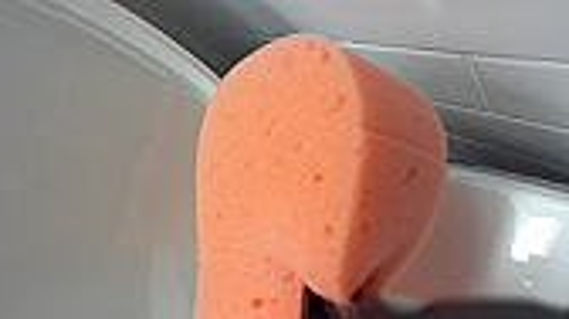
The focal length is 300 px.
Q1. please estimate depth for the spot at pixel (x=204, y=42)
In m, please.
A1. 0.493 meters

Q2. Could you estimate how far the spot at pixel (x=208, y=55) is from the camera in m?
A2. 0.501 meters

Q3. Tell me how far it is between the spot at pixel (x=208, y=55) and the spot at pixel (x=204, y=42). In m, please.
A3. 0.022 meters

